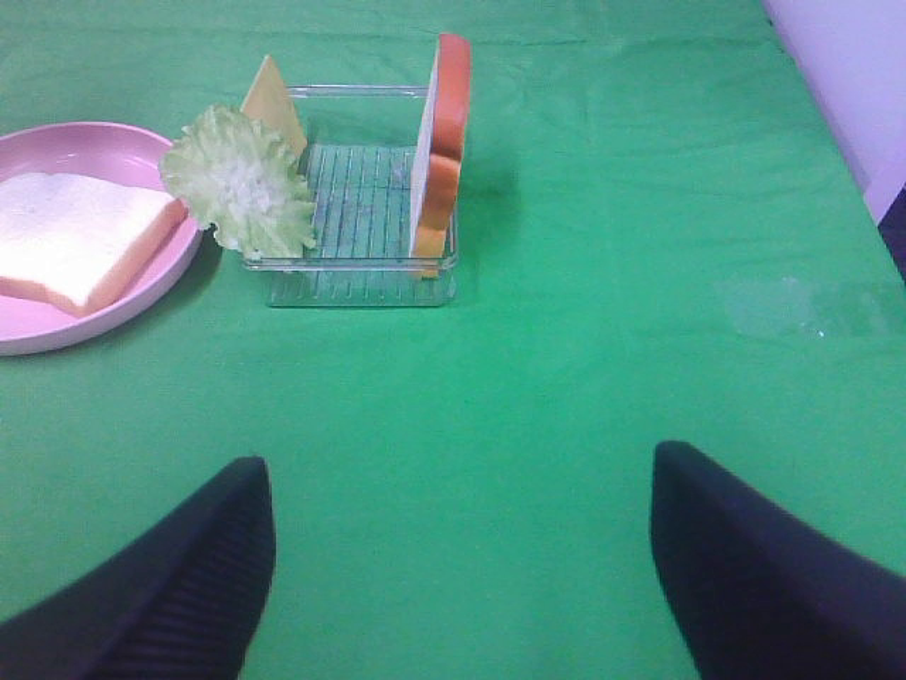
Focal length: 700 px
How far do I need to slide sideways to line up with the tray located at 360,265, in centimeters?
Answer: Left: 5.1 cm.
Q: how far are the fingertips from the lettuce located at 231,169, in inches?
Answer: 14.7 in.
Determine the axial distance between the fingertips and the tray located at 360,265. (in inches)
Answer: 12.5 in.
